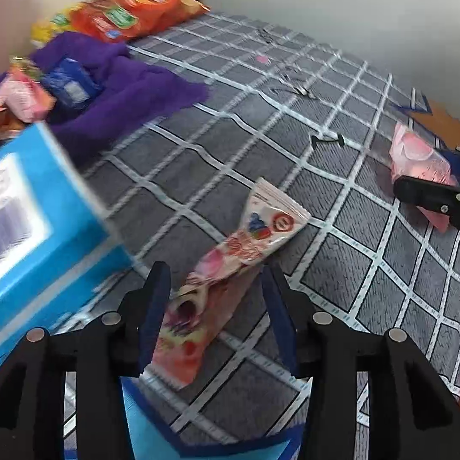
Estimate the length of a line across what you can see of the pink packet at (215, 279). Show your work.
Real size ≈ 2.9 cm
Endpoints: (196, 265), (241, 298)
Size in the image = √((241 − 196)² + (298 − 265)²) = 56 px
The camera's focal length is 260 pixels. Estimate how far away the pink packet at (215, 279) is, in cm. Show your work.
Distance from the camera = focal length × real size / size in the image = 260 × 2.9 / 56 = 13.5 cm
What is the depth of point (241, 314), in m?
0.122
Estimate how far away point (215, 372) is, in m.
0.105
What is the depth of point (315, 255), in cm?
13.7
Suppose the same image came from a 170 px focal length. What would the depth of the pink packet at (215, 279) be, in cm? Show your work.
Distance from the camera = focal length × real size / size in the image = 170 × 2.9 / 56 = 8.8 cm
